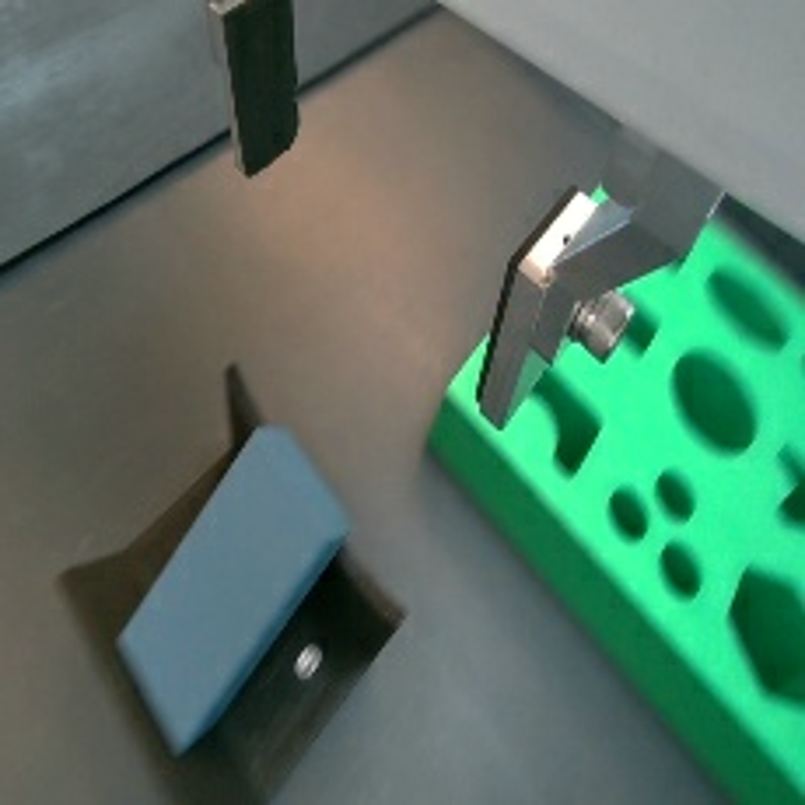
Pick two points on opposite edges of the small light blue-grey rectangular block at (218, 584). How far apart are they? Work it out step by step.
Actual span ≈ 5.3 cm
Edge pixels: (176, 556), (281, 626)
Apparent span = √((281 - 176)² + (626 - 556)²) = 126 px
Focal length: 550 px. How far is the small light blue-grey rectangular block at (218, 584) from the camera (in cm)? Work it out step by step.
Depth = focal length × actual span / apparent span = 550 × 5.3 / 126 = 23.1 cm
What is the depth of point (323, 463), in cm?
33.3
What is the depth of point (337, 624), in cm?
28.9
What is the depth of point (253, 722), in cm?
26.6
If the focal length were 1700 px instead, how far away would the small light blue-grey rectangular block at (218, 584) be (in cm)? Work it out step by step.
Depth = focal length × actual span / apparent span = 1700 × 5.3 / 126 = 71.5 cm
